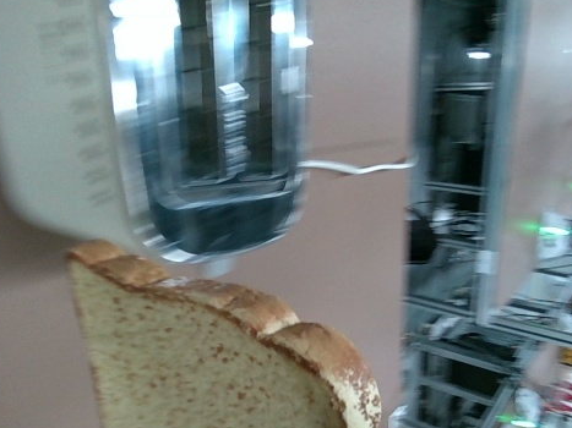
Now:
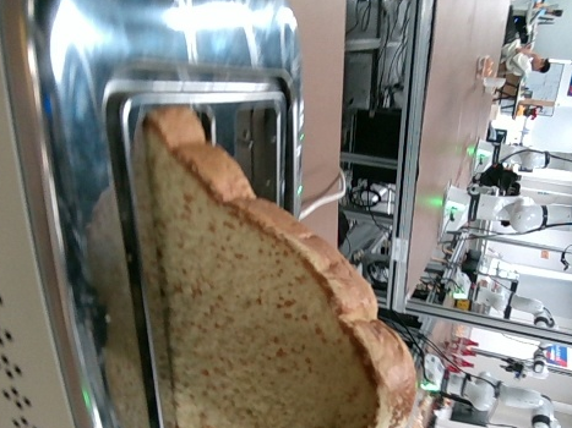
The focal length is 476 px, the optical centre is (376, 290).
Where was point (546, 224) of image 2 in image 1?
out of view
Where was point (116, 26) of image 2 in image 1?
out of view
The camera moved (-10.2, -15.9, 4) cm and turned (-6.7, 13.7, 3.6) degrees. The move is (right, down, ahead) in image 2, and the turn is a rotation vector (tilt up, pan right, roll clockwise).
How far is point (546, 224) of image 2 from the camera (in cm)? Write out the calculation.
Match in image 1: out of view, so can't triangulate
Depth ≈ 193.3 cm
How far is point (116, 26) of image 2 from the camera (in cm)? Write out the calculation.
Match in image 1: out of view, so can't triangulate
Depth ≈ 12.8 cm
